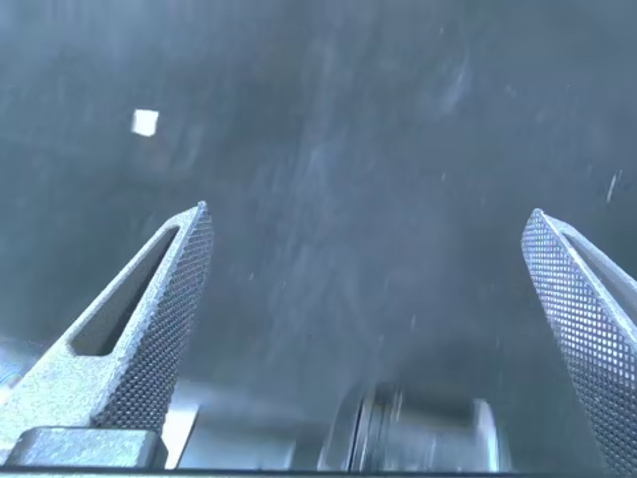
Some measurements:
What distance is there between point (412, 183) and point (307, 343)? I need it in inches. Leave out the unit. 5.6
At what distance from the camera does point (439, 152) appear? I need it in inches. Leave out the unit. 13.0
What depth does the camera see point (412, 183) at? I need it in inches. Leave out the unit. 12.9
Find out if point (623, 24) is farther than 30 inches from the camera Nope.
